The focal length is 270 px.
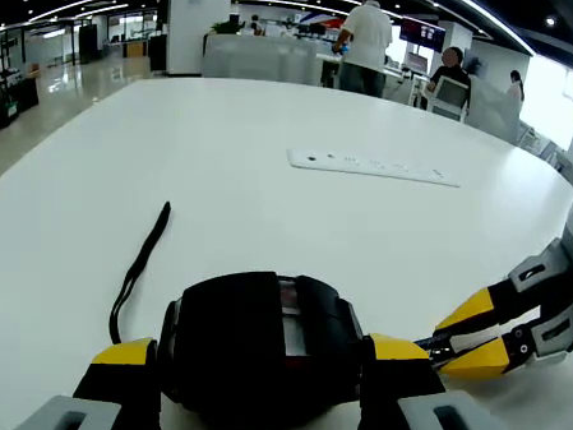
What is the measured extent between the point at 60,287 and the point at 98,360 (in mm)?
133

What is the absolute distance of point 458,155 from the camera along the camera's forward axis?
0.532m

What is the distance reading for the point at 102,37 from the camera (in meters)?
3.968

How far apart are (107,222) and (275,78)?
93.5cm

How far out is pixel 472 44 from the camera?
431.8 centimetres

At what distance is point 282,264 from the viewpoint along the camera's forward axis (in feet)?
0.696

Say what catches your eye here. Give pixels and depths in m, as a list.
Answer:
- thin black strap [138, 267]: 0.179 m
- case itself [260, 336]: 0.075 m

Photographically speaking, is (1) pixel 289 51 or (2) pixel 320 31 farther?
(2) pixel 320 31

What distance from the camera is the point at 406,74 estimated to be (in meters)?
3.532

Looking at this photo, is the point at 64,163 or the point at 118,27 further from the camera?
the point at 118,27

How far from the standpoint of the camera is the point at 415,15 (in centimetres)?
465.0

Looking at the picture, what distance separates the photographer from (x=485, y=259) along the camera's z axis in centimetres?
25.0

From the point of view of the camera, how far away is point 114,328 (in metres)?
0.135

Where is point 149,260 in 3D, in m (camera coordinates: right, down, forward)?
(-0.107, 0.037, 0.191)

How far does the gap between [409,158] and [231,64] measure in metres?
0.831

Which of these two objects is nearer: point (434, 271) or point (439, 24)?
point (434, 271)

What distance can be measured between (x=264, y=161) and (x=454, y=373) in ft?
1.012

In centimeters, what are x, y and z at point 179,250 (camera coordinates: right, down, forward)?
(-8.6, 2.9, 20.5)
